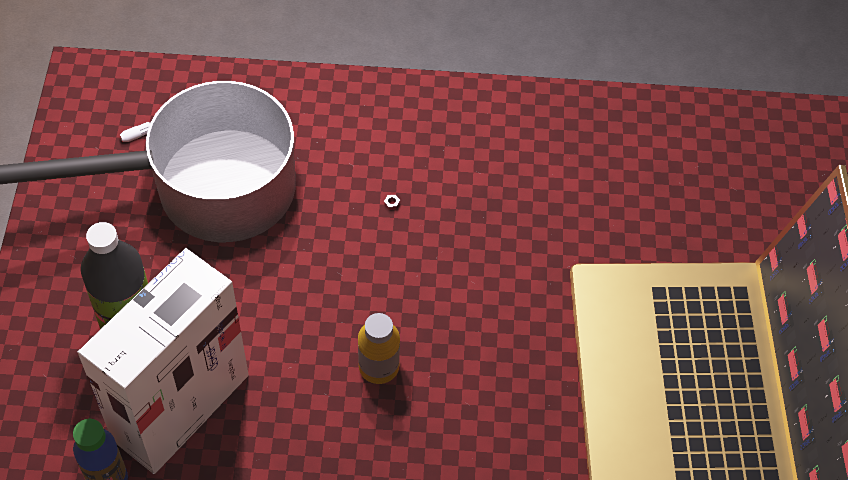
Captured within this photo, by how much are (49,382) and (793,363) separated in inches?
32.29

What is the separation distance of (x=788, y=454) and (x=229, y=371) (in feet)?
2.007

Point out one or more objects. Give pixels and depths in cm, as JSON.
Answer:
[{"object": "box", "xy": [167, 360], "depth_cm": 137.8}, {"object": "plug", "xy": [134, 132], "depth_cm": 173.4}]

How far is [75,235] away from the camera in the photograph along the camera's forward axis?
166.8cm

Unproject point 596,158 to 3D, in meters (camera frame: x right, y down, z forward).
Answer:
(0.214, -0.101, 1.747)

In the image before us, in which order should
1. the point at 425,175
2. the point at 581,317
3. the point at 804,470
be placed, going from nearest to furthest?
the point at 804,470 < the point at 581,317 < the point at 425,175

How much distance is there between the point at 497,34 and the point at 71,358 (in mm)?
1665

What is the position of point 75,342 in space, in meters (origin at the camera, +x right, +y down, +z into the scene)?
(-0.394, 0.116, 1.592)

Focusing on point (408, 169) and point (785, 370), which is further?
point (408, 169)

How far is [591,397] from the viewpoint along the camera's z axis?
155.9 centimetres

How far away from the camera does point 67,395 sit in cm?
155.7

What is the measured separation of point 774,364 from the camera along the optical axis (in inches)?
62.36

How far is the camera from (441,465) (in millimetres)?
1524

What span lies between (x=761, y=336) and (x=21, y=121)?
1.796m

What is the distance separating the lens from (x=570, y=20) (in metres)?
3.069

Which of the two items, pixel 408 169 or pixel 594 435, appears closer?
pixel 594 435

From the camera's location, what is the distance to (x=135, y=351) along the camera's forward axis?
1355 mm

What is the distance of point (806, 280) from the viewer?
1533 mm
